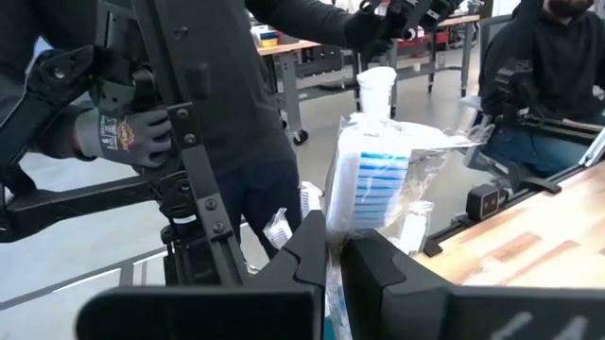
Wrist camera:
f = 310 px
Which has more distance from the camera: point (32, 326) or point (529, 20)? point (32, 326)
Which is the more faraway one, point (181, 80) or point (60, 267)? point (60, 267)
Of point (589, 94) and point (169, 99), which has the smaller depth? point (169, 99)
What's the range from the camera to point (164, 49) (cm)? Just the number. 21.1
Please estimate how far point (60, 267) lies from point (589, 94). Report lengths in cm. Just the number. 291.1
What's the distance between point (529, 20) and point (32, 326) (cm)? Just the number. 235.9
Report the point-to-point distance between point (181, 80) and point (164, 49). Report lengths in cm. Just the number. 2.3
